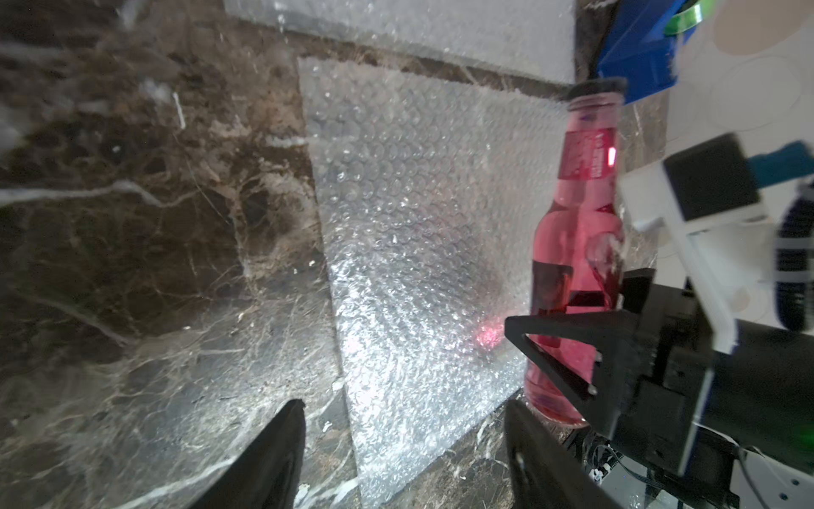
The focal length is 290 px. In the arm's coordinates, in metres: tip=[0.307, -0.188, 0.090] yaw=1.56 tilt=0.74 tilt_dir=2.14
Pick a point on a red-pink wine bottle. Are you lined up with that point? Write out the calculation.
Red-pink wine bottle: at (577, 246)
Where the gripper would land if it went straight down: (317, 341)
Error right in the image ≈ 0.144 m
Error up in the image ≈ 0.047 m
Image right, in the arm's axes = (cos(yaw), sin(yaw)) = (cos(1.56), sin(1.56)) = (0.011, 1.000)
Image up, in the arm's axes = (-sin(yaw), cos(yaw)) = (-1.000, 0.011)
Move = error right × image right + error up × image up = 0.144 × (0.011, 1.000) + 0.047 × (-1.000, 0.011) = (-0.045, 0.145) m
New position = tip + move = (0.307, -0.188) + (-0.045, 0.145) = (0.262, -0.043) m
Distance to move = √((-0.045)² + 0.145²) = 0.152 m
Lined up (within 0.02 m)? 0.152 ≥ 0.02, so no
